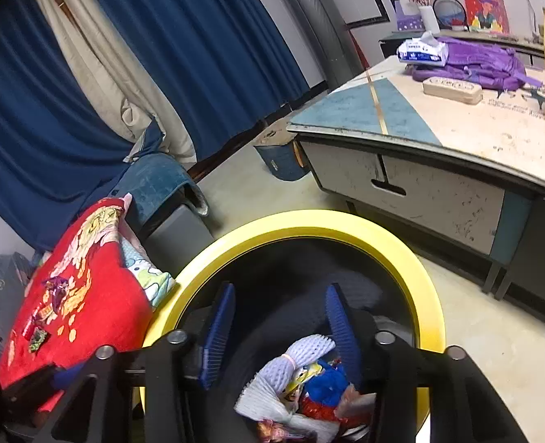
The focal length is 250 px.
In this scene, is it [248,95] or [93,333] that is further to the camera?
[248,95]

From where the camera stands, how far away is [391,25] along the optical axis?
1.357 metres

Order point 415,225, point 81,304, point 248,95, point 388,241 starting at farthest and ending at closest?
point 248,95 > point 415,225 > point 81,304 > point 388,241

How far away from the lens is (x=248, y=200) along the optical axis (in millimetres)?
1396

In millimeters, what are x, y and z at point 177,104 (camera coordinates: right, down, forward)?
(-717, -876, 1640)

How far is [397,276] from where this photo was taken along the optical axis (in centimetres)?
17.5

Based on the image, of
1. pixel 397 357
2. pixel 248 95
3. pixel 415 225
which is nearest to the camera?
pixel 397 357

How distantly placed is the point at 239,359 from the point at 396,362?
1.012 feet

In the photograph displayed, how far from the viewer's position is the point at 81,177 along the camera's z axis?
1406mm

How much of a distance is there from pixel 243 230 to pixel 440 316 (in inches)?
8.50

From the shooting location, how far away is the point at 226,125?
6.127 feet

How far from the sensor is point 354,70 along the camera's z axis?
5.926ft

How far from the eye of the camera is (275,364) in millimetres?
329

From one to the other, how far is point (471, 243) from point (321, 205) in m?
0.694

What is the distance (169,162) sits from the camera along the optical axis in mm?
1120

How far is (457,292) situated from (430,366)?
2.171 feet

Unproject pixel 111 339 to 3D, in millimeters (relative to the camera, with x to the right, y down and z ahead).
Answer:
(-163, 117, 194)

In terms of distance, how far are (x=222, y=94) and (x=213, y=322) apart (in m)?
1.976

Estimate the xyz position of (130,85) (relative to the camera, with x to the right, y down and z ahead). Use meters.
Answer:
(-0.961, -0.913, 1.306)

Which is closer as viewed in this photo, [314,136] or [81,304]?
[81,304]

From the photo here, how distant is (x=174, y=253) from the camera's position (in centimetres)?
106.9

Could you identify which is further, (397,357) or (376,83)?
(376,83)

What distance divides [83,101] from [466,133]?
1979 millimetres
